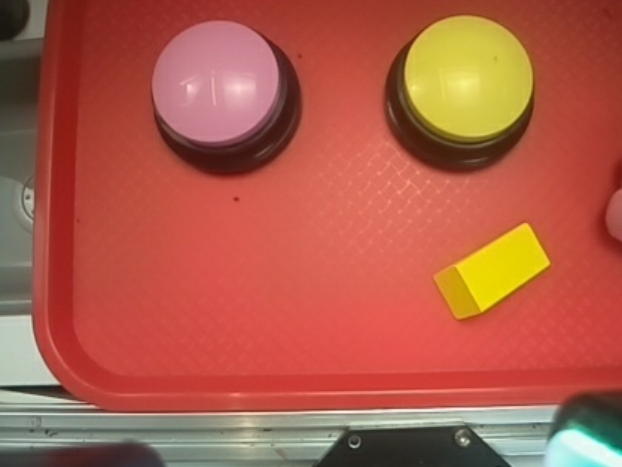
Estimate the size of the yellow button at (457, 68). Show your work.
Physical span ≈ 6.9 cm
Edges: (422, 33), (512, 123)
Span in pixels = √((512 - 422)² + (123 - 33)²) = 127 px
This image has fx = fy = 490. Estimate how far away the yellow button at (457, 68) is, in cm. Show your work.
Depth = focal length × physical span / span in pixels = 490 × 6.9 / 127 = 26.6 cm
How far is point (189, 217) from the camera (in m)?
0.290
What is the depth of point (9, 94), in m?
0.291
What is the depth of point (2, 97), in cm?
29.1
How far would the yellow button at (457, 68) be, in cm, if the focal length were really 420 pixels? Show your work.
Depth = focal length × physical span / span in pixels = 420 × 6.9 / 127 = 22.8 cm
